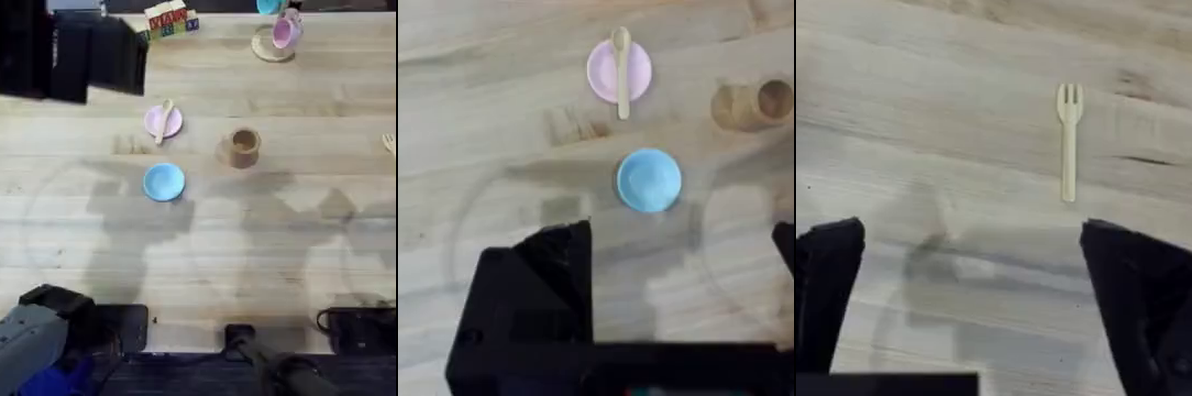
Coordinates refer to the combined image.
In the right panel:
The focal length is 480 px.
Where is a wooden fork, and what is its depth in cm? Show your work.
Location: (1069, 139)
Endpoints: (1070, 84), (1070, 202)
Size in the image = 202 - 84 = 118 px
True size: about 11.3 cm
Distance = focal length * true size / size in the image = 480 * 11.3 / 118 = 46.0 cm
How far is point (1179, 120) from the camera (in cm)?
46.3
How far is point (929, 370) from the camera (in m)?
0.427
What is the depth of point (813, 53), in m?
0.442
